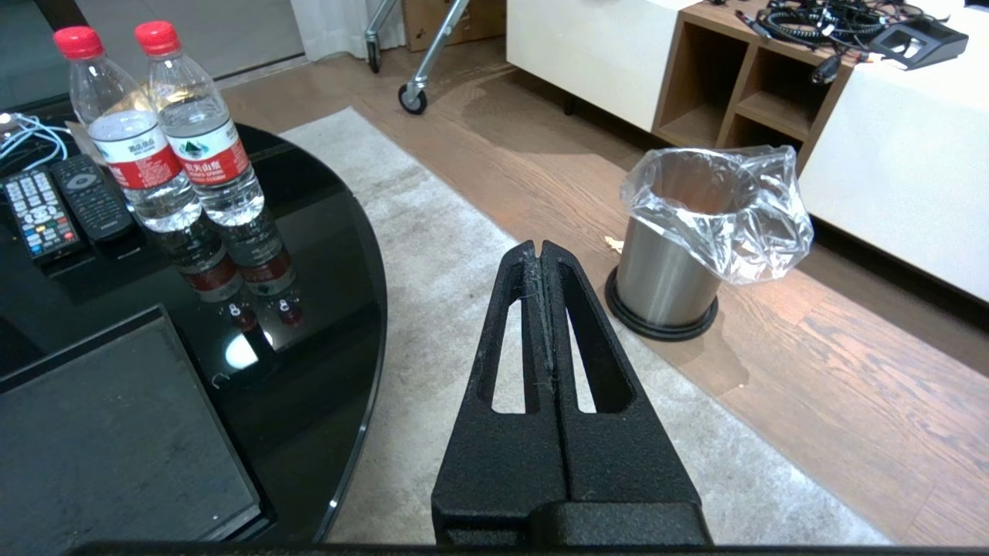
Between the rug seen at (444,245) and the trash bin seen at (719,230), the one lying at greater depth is the rug.
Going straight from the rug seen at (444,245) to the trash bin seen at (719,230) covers 25.1in.
